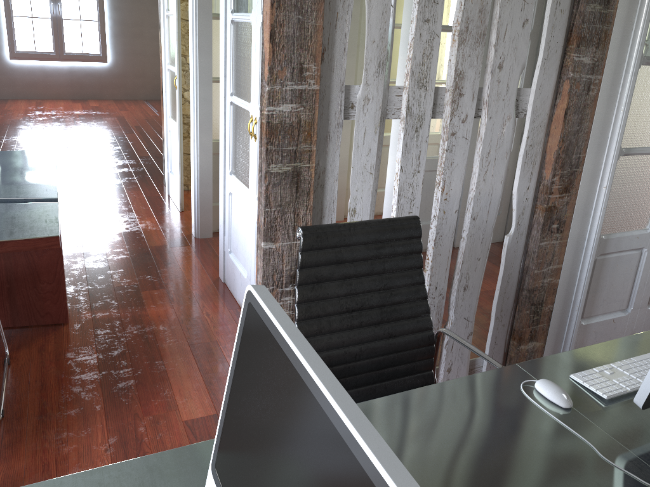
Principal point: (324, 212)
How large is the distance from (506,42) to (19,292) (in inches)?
101

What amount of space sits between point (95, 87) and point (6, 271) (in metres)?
8.55

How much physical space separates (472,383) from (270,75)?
1.06 meters

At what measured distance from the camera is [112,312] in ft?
10.2

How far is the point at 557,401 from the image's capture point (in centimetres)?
138

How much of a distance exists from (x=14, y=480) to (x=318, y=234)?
1425 millimetres

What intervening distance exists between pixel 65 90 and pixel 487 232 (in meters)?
9.87

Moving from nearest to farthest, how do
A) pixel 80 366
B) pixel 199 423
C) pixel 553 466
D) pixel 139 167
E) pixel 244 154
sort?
pixel 553 466, pixel 199 423, pixel 80 366, pixel 244 154, pixel 139 167

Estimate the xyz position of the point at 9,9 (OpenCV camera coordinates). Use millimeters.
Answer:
(-5304, -3411, 9439)

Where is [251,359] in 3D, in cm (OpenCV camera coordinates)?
(-10, 21, 79)

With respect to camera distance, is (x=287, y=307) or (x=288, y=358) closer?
(x=288, y=358)

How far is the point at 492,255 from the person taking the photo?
4281 millimetres

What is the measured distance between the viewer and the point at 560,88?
2.31m

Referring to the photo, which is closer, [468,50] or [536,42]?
[468,50]

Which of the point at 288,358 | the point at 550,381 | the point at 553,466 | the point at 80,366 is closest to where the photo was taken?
the point at 288,358

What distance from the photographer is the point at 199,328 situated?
301 cm

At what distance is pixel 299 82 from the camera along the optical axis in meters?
1.78

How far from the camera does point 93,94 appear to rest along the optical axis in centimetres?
1051

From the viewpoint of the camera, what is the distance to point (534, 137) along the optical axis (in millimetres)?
2331

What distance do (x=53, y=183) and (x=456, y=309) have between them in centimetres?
226

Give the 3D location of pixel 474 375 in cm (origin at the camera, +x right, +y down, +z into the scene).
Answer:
(39, 43, 148)

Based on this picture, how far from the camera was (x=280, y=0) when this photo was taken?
5.49 feet

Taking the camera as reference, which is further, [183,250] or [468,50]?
[183,250]
